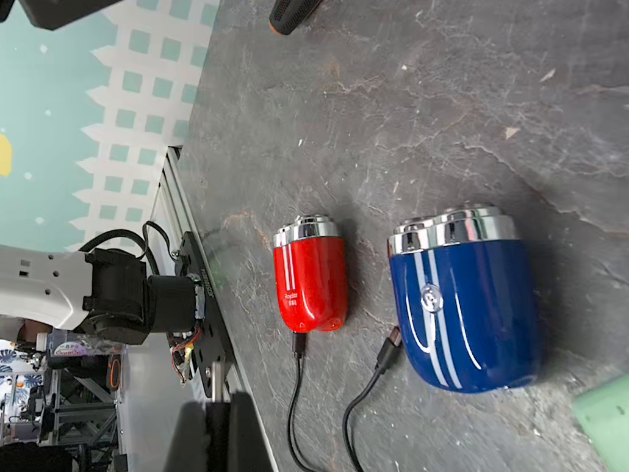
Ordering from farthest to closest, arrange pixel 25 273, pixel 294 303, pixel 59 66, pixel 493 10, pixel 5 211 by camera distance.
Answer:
pixel 5 211, pixel 59 66, pixel 25 273, pixel 294 303, pixel 493 10

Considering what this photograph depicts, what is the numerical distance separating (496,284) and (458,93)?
0.098 m

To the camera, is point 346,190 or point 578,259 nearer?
point 578,259

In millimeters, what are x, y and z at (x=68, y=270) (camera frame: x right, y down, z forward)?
(-237, 32, 356)

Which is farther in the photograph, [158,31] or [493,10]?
[158,31]

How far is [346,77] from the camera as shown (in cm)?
30.2

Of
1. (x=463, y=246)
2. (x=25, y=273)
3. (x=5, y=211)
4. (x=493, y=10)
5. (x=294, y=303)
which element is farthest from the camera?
(x=5, y=211)

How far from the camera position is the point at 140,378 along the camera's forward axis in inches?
29.55

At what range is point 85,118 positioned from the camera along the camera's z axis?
0.591m

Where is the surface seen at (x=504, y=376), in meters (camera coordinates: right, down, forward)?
(0.069, 0.049, 0.184)

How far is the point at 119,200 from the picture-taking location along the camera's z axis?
27.72 inches

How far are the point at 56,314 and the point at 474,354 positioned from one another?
1.114 ft

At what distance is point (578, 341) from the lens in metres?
0.186

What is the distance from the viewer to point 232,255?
1.458 feet

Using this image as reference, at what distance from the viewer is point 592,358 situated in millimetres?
183

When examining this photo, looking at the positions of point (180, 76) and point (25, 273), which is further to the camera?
point (180, 76)

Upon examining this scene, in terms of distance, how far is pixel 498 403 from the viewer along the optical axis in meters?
0.209

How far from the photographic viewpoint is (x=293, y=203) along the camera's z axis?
35.0 cm

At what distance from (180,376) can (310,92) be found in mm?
366

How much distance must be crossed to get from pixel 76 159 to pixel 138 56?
0.648ft

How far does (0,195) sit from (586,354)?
0.756 m

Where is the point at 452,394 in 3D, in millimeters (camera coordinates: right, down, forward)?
(62, 70, 226)

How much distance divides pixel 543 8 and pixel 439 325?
133 mm
